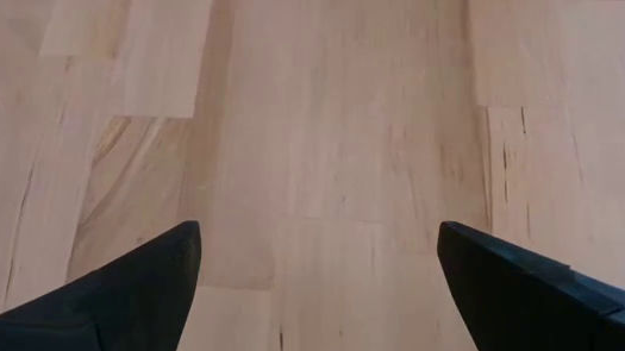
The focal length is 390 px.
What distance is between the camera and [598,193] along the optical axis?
17.8cm

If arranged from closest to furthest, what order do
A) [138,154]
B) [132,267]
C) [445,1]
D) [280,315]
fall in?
1. [132,267]
2. [280,315]
3. [138,154]
4. [445,1]

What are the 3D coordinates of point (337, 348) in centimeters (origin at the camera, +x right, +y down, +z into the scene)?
(1.0, 7.0, 15.8)

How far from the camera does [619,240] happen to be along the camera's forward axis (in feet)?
0.565

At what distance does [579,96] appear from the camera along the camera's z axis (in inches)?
7.59

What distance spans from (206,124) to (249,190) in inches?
1.60

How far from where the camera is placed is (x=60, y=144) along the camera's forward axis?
183mm

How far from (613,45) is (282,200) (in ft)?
0.604

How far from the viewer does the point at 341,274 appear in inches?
6.56

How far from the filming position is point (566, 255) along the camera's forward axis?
0.558ft

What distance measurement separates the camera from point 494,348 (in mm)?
87

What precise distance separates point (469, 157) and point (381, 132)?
0.042 metres

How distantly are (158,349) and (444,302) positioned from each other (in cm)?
12.2

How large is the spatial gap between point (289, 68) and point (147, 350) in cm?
15.3

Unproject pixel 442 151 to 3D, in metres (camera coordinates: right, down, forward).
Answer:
(0.060, -0.011, 0.184)

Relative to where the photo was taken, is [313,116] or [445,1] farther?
[445,1]

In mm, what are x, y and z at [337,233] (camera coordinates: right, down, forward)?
(11, 26, 172)

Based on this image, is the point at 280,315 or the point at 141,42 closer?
the point at 280,315

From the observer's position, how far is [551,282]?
72 millimetres

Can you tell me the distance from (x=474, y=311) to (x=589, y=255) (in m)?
0.110

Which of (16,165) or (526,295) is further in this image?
(16,165)

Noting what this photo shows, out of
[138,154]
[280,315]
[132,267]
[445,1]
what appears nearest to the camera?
[132,267]

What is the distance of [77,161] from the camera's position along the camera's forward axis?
7.11 inches
